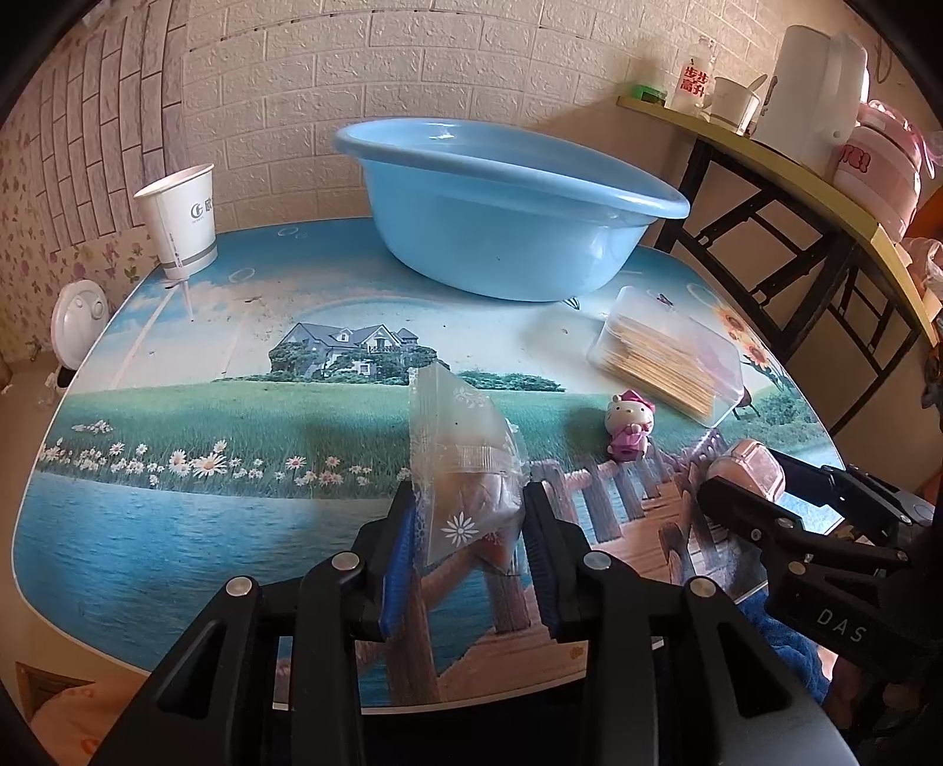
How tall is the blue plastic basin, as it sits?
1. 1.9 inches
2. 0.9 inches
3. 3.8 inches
3
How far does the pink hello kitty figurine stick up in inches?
0.8 inches
